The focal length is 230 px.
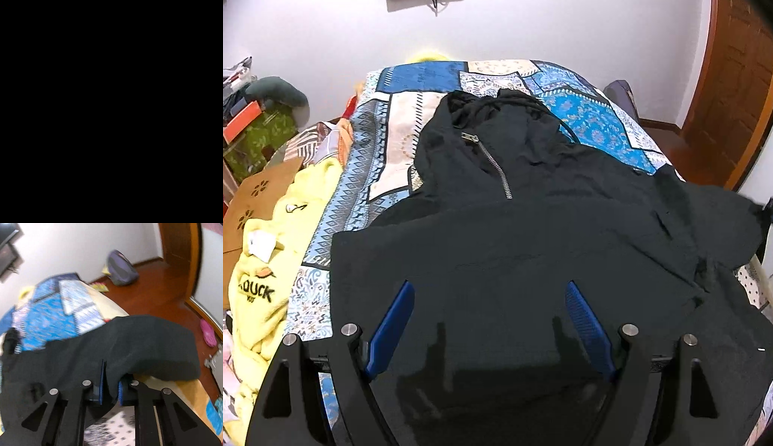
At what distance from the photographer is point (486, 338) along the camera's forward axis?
0.164m

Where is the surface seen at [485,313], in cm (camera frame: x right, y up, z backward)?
(-1.0, -7.4, -17.9)

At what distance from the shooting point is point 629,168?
1.054 ft

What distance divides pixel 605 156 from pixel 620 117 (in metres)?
0.276

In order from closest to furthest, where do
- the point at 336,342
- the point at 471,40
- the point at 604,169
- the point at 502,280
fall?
the point at 336,342, the point at 502,280, the point at 604,169, the point at 471,40

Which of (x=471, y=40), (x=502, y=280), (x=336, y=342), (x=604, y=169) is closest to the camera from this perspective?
(x=336, y=342)

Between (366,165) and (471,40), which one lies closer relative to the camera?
(366,165)

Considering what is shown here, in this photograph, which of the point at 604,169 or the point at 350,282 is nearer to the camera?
the point at 350,282

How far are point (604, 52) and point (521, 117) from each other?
1366mm

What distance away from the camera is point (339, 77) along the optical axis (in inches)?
36.57

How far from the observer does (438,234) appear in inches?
9.31

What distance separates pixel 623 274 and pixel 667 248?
0.083 m

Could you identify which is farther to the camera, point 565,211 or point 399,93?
point 399,93

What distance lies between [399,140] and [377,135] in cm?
5.3

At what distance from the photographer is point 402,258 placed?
0.223 metres

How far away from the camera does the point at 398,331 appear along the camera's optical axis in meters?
0.084

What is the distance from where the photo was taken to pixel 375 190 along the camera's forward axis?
0.359m

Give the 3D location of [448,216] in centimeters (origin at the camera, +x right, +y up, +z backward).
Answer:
(-5.5, 0.7, -25.0)

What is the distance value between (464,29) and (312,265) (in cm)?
130.0

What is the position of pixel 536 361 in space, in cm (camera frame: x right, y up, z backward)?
(3.0, -10.5, -14.9)

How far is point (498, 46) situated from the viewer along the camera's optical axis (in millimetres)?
1028

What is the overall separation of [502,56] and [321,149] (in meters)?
1.138

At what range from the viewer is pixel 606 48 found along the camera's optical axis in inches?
40.84
